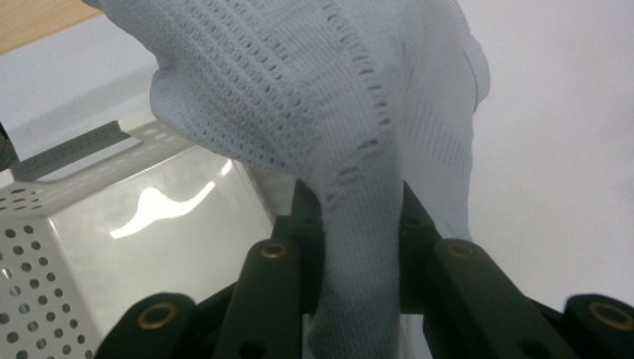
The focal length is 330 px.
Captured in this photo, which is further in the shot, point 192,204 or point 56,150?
point 192,204

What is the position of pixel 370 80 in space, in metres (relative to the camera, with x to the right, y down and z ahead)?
(0.013, -0.025, 0.082)

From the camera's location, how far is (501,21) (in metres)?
0.312

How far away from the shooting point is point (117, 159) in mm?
254

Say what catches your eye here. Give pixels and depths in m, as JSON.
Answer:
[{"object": "basket", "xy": [90, 247], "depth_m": 0.297}, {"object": "cloth", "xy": [359, 150], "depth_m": 0.080}]

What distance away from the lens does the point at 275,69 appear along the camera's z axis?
8.4 cm

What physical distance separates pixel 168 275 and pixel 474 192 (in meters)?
0.304

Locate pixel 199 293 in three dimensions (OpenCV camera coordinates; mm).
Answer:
(-110, 107, 304)

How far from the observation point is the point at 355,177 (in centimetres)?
8.1

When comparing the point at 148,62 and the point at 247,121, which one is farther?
the point at 148,62

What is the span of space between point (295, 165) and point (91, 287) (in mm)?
307

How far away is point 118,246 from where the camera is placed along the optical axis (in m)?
0.299

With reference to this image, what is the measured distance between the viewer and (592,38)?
31.7 cm

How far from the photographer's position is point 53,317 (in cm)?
26.1

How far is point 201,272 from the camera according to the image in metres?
0.303

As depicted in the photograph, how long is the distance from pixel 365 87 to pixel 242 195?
239mm

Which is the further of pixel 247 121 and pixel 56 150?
pixel 56 150

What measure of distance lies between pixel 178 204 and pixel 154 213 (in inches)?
0.93
